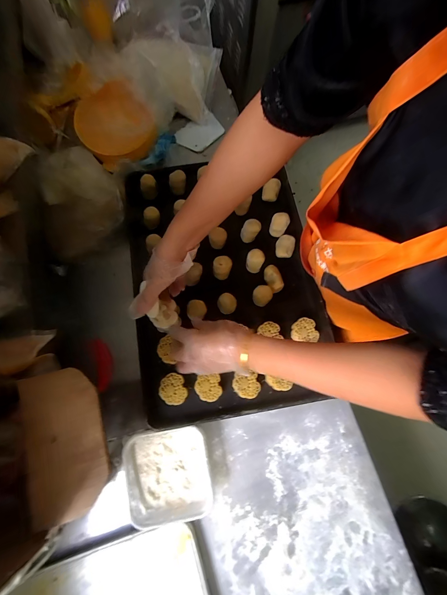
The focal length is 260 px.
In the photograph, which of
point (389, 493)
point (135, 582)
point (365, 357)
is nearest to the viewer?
point (365, 357)

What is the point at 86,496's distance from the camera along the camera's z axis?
0.850ft

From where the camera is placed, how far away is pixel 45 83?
2.441ft

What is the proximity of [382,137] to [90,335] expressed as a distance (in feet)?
2.023

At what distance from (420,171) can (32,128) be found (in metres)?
0.837

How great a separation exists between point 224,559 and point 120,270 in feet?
2.133

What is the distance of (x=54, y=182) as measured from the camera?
589 millimetres

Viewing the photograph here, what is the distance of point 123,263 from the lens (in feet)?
2.155

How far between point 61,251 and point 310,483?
75.1 centimetres

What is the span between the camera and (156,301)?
0.432m

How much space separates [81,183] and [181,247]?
37.9 cm

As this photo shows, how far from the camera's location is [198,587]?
486mm

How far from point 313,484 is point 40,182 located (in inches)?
34.20

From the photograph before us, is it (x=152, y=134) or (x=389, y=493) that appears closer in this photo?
(x=152, y=134)

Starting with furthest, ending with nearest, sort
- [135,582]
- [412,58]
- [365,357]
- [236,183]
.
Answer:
[135,582] → [236,183] → [365,357] → [412,58]

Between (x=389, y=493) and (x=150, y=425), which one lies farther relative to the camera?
(x=389, y=493)

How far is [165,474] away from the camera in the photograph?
1.717 ft

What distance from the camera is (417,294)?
0.249 metres

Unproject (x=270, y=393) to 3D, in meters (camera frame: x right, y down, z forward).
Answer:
(0.095, 0.195, 0.532)

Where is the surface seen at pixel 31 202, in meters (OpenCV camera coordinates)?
(-0.413, -0.204, 0.562)

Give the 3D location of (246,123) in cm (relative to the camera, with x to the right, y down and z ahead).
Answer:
(2.9, -22.8, 34.3)

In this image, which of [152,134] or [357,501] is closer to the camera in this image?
[357,501]

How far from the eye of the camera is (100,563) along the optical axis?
49.0 cm
